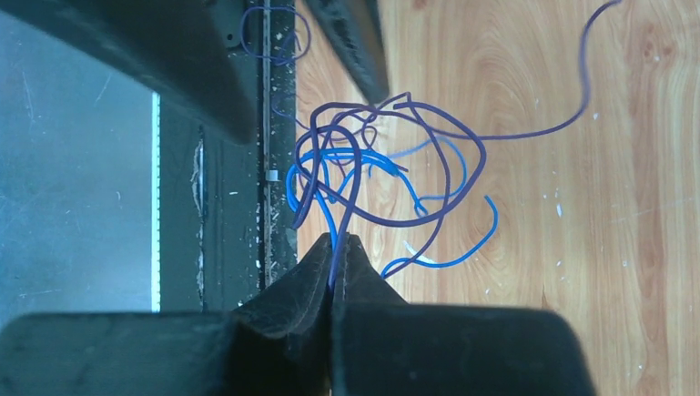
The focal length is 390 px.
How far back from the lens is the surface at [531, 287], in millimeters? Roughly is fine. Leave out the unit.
284
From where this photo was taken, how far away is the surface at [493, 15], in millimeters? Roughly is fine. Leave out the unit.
299
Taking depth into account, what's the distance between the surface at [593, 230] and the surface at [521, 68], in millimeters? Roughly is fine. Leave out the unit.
129
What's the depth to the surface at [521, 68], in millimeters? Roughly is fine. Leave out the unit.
291
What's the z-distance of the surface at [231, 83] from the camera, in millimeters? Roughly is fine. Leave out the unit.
129
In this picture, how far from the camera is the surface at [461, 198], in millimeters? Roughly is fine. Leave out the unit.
304
